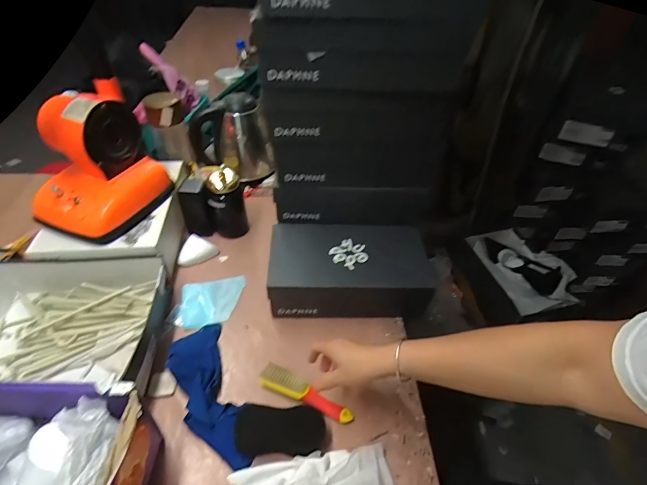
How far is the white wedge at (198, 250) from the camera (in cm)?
80.6
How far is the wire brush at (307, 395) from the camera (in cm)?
59.8
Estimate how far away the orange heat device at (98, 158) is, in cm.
68.0
